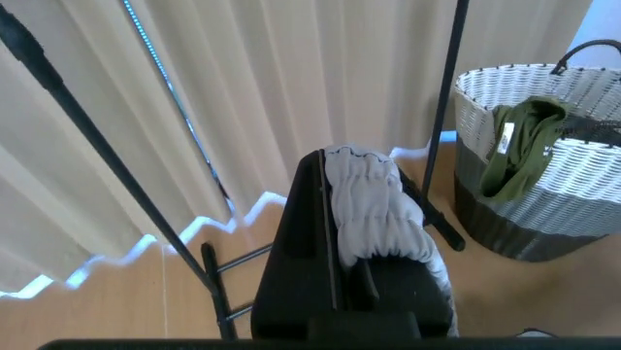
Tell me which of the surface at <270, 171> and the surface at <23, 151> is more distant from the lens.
the surface at <270, 171>
